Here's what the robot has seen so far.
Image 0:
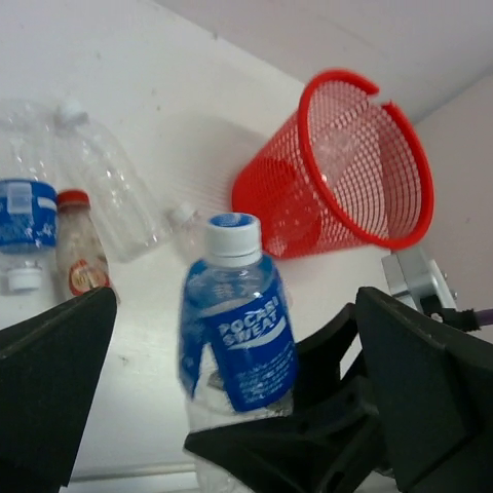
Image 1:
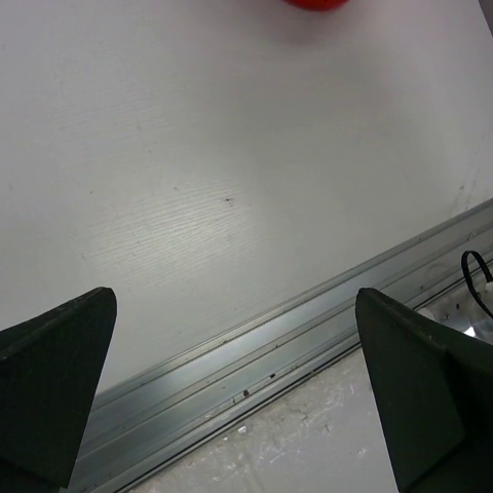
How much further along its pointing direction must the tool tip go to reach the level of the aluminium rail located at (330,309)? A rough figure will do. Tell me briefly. Approximately 14 cm.
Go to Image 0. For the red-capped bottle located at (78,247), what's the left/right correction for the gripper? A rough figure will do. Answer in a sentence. That's 19 cm to the left.
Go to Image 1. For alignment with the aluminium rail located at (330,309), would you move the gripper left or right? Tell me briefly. Hmm, right.
